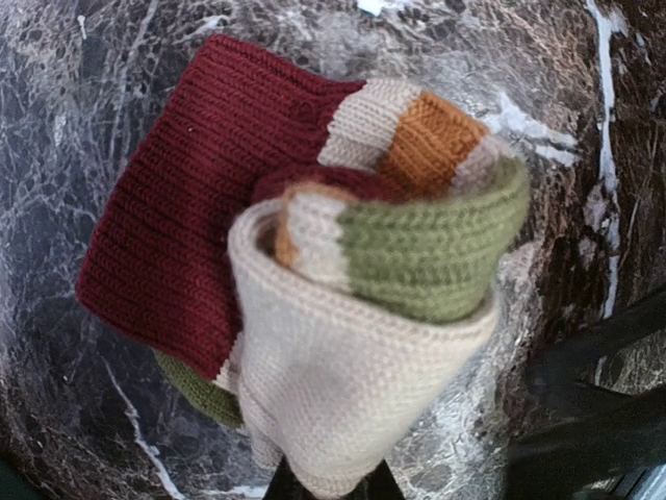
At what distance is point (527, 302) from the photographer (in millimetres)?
95

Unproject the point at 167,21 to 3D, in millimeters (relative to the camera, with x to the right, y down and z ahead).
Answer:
(-39, -58, 71)

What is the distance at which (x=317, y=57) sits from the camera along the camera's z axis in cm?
7.6

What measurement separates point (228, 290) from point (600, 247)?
11.2 centimetres

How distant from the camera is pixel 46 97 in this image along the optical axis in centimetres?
7.2

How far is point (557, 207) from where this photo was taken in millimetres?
88

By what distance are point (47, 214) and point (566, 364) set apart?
0.533 ft

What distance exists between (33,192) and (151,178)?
0.045 metres

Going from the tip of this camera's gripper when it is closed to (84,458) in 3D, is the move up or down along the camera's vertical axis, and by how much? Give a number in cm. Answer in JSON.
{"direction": "down", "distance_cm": 2.8}

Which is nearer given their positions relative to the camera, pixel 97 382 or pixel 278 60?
pixel 278 60

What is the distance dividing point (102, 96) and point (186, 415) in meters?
0.095

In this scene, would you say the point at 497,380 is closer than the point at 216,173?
No

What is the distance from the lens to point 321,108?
0.067 metres

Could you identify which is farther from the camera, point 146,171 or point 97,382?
point 97,382

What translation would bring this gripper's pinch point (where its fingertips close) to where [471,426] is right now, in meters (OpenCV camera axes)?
(0.048, 0.006, 0.013)

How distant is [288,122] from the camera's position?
69 mm

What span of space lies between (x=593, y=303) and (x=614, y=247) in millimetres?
20

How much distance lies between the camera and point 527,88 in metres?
0.079

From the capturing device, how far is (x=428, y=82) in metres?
0.078

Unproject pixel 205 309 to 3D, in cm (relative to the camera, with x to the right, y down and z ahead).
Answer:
(-2.6, 1.3, 7.5)

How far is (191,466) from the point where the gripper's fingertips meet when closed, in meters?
0.055

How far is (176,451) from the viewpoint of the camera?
3.20 inches

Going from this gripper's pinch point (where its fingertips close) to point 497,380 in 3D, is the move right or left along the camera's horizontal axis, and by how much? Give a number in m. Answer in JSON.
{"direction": "right", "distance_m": 0.054}

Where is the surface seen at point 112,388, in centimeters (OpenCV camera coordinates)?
(-6.8, 4.4, 9.5)
